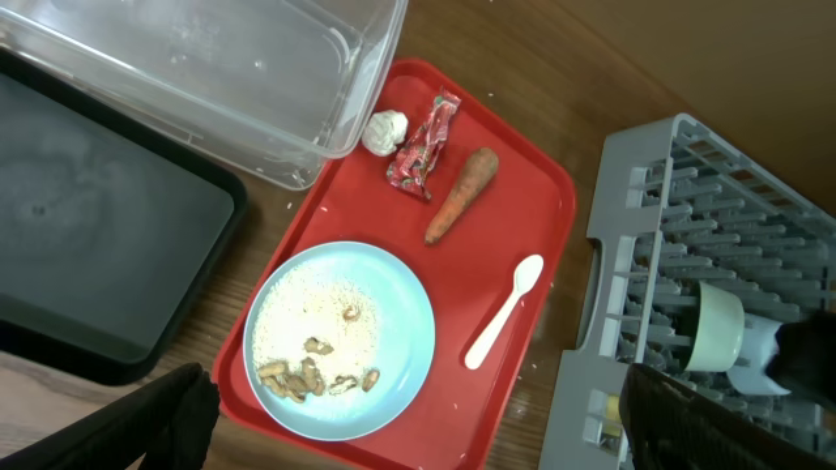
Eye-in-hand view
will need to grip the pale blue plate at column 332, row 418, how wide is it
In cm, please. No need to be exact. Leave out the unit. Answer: 18
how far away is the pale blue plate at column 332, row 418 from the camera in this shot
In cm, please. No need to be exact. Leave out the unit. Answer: 40
